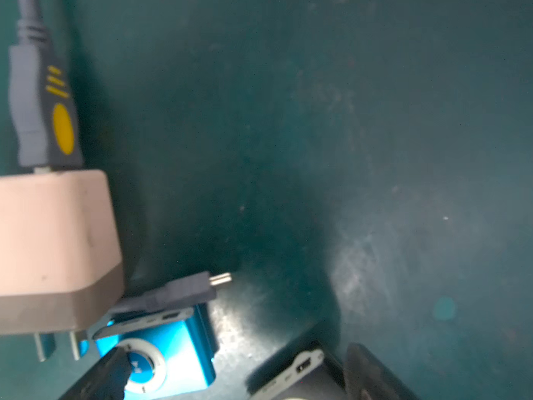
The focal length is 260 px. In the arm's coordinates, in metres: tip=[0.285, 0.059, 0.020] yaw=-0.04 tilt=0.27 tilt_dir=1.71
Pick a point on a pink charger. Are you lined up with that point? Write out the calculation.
Pink charger: at (29, 245)
Going straight down, the gripper lands at: (237, 342)
Error right in the picture ≈ -0.059 m
Error up in the picture ≈ 0.046 m
Picture right, in the arm's axes = (cos(yaw), sin(yaw)) = (cos(-0.04), sin(-0.04)) = (0.999, -0.040)
Picture up, in the arm's axes = (-sin(yaw), cos(yaw)) = (0.040, 0.999)
Move = error right × picture right + error up × picture up = -0.059 × (0.999, -0.040) + 0.046 × (0.040, 0.999) = (-0.057, 0.048) m
New position = tip + move = (0.285, 0.059) + (-0.057, 0.048) = (0.228, 0.107) m
Length of the move = √((-0.057)² + 0.048²) = 0.075 m
Lined up (within 0.02 m)? 0.075 ≥ 0.02, so no
